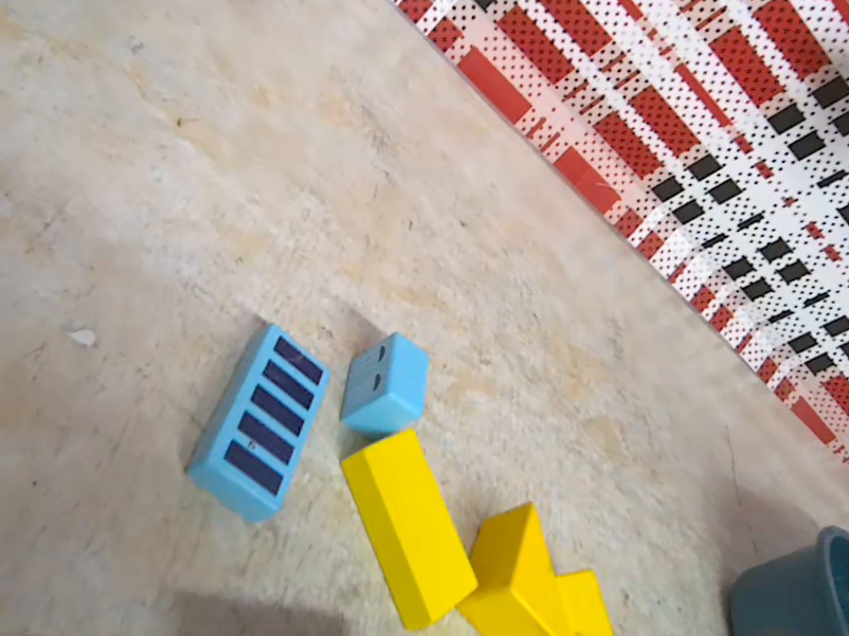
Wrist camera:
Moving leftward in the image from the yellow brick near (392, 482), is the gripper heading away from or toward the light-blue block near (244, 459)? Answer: Toward.
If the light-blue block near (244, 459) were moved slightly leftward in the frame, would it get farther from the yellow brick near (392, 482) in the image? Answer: Yes.
